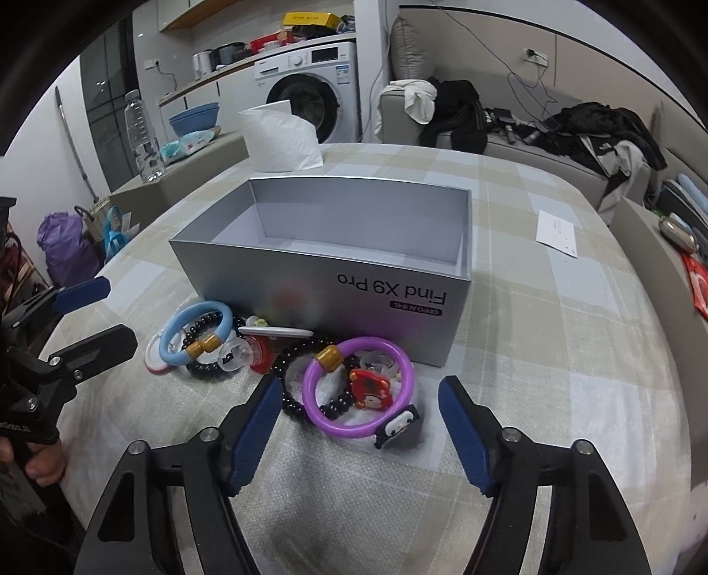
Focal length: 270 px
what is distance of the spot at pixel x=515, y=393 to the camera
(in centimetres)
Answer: about 12.9 centimetres
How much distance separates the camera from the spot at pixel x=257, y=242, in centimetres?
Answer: about 23.7 centimetres
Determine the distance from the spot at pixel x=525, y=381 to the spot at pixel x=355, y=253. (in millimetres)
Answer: about 157 millimetres
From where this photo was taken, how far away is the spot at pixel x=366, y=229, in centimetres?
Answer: about 20.9 centimetres
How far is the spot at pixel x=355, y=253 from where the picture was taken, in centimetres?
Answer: about 21.8 centimetres
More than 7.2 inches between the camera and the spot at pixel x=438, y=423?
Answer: no
